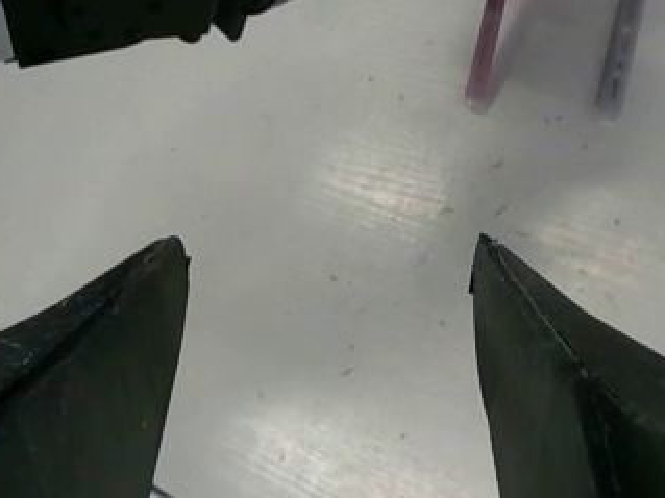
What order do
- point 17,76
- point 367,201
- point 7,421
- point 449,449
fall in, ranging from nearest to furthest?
point 7,421, point 449,449, point 367,201, point 17,76

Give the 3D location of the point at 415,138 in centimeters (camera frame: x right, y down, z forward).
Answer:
(5.0, -6.7, 48.8)

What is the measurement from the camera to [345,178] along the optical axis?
1.655ft

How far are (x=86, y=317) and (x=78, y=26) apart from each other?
0.196 meters

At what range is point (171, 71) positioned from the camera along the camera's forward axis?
0.593 meters

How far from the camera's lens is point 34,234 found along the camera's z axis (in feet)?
2.036

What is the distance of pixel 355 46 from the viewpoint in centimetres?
52.2

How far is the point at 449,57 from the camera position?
0.488 meters

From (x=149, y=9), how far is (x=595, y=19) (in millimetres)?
275

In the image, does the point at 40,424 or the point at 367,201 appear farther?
the point at 367,201

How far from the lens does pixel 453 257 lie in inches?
18.16

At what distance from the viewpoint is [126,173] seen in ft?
1.936

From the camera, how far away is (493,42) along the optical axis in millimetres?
472

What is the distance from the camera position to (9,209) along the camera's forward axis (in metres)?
0.639

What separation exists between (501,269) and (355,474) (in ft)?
1.166

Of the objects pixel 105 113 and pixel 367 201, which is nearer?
pixel 367 201

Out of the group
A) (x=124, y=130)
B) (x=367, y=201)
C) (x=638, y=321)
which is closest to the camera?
(x=638, y=321)

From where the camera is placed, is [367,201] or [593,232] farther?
[367,201]

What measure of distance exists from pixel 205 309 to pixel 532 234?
0.214m

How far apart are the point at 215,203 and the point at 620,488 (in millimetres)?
491

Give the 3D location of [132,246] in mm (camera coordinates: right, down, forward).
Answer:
(-138, -2, 573)

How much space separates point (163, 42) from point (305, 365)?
271 millimetres

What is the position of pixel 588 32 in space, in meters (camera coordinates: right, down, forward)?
(0.145, -0.123, 0.450)
